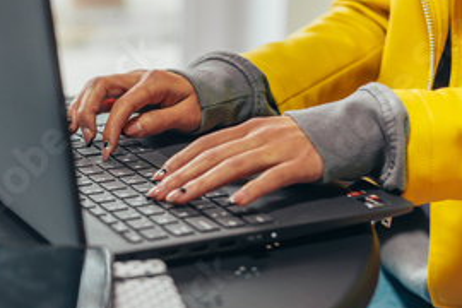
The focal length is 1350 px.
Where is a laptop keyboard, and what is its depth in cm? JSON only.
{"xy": [134, 204], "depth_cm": 96.3}
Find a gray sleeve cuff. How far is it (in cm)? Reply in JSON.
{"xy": [360, 136], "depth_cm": 99.0}
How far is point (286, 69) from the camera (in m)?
1.22
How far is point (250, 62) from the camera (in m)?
1.20
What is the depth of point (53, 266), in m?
0.83
